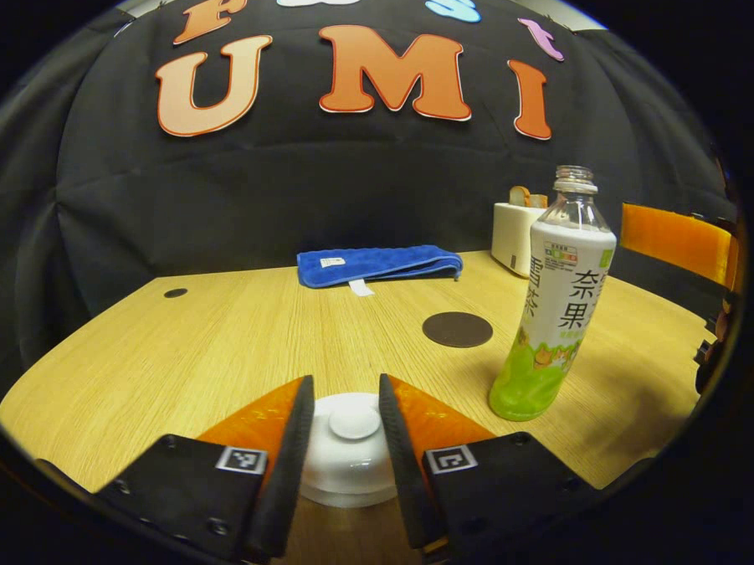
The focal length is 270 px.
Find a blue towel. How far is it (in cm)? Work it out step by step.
Pixel: (369, 264)
Opposite edges: (298, 270), (460, 259)
Size in the image = sqrt((460 - 298)^2 + (270 - 259)^2) = 162 px
Actual size ≈ 34.3 cm
Distance from the camera = focal length * actual size / size in the image = 270 * 34.3 / 162 = 57.2 cm
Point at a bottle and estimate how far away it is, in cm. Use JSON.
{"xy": [547, 354], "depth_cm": 13.3}
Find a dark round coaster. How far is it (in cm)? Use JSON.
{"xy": [454, 329], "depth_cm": 33.4}
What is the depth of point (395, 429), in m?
0.091
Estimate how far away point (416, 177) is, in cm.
55.8
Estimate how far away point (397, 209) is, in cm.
58.8
